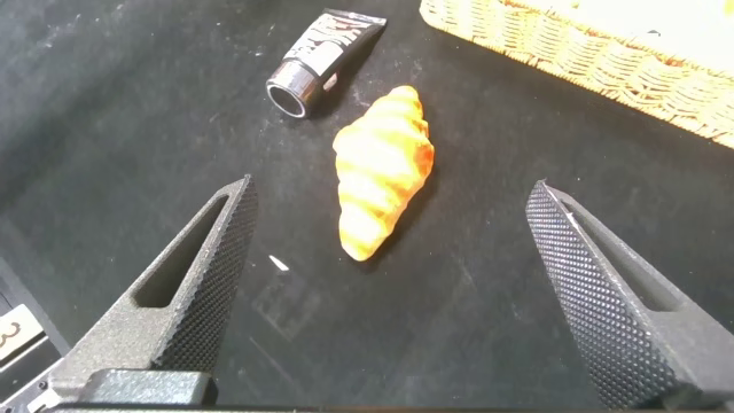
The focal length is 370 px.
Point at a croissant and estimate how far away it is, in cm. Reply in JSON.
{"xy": [384, 166], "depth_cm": 28.7}
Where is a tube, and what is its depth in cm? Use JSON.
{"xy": [321, 57], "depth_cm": 34.3}
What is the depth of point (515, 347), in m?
0.265
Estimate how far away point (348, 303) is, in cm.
30.6
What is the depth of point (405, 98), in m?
0.318
